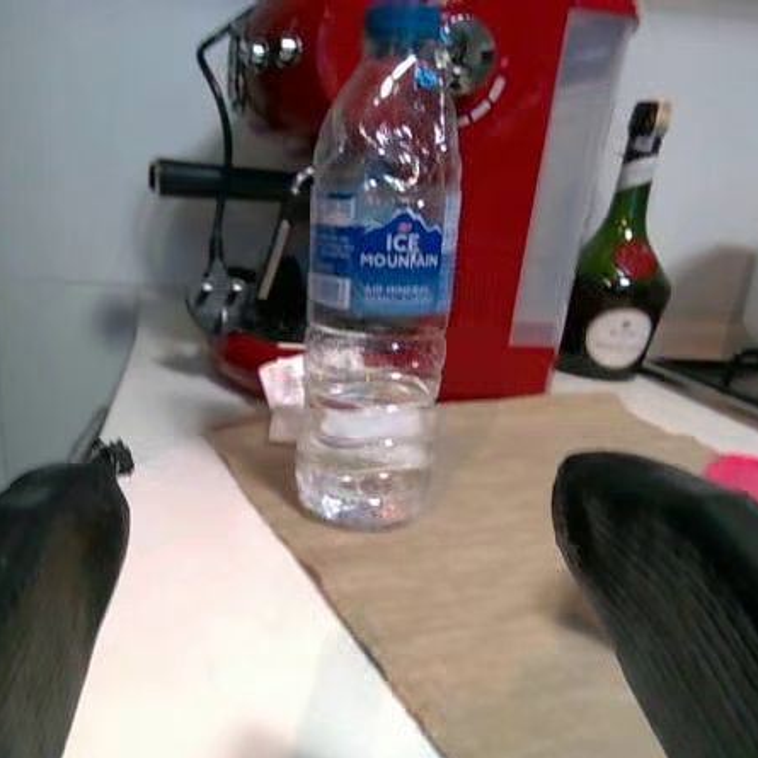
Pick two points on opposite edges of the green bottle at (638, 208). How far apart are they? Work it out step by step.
Physical size ≈ 24.1 cm
Endpoints: (602, 378), (661, 101)
Size in pixels = √((661 - 602)² + (378 - 101)²) = 283 px
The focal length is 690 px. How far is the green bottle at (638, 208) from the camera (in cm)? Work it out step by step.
Distance from the camera = focal length · physical size / size in pixels = 690 · 24.1 / 283 = 58.8 cm
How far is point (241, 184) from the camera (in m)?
0.522
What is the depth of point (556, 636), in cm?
24.4
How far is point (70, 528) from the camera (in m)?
0.076
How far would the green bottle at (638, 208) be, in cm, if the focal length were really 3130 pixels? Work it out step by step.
Distance from the camera = focal length · physical size / size in pixels = 3130 · 24.1 / 283 = 266.5 cm
